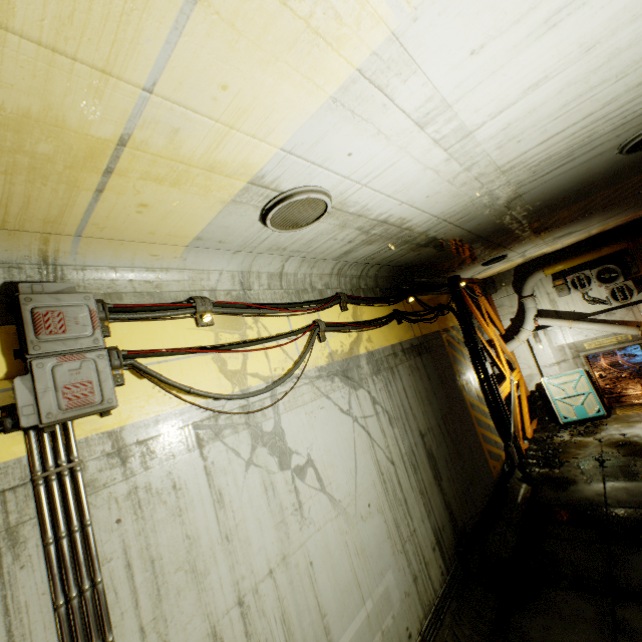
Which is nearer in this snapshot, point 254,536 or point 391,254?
point 254,536

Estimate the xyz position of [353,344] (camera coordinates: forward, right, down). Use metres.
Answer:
(6.23, 0.63, 0.46)

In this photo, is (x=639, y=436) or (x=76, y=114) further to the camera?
(x=639, y=436)

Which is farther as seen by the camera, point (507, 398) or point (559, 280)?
point (507, 398)

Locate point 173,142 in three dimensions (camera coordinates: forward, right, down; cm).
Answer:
(228, -105, -127)

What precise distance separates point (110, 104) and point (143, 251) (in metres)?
1.85

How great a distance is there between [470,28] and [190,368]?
3899mm

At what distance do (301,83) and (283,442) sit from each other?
3.93 metres

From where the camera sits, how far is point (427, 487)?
6.50m

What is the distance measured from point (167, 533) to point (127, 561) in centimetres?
35

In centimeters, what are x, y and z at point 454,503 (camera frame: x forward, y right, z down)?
(705, 294, 400)

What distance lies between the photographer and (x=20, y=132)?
1.88 metres

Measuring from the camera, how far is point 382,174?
11.6 feet

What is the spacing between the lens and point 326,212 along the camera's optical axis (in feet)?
12.5

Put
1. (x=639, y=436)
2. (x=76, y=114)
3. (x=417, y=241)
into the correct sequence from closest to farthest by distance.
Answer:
(x=76, y=114) → (x=417, y=241) → (x=639, y=436)

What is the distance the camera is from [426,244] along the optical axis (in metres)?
6.82

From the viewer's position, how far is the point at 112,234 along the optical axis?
311 cm

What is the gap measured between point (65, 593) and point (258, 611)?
6.25ft

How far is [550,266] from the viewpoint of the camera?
1378cm

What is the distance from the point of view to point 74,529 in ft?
8.53

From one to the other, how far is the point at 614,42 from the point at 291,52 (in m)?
2.80

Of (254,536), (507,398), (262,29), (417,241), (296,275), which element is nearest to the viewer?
(262,29)

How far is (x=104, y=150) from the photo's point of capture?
2174mm
